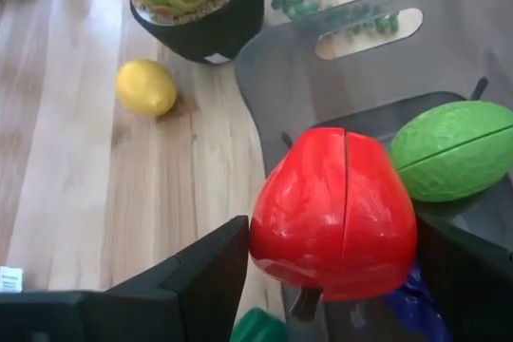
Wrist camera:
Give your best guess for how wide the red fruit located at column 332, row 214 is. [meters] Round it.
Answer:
0.05 meters
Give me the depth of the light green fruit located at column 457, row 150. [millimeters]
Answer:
140 millimeters
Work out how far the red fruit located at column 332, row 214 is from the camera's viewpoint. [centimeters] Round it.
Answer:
9 centimeters
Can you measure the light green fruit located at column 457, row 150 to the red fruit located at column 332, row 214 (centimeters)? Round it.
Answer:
8 centimeters
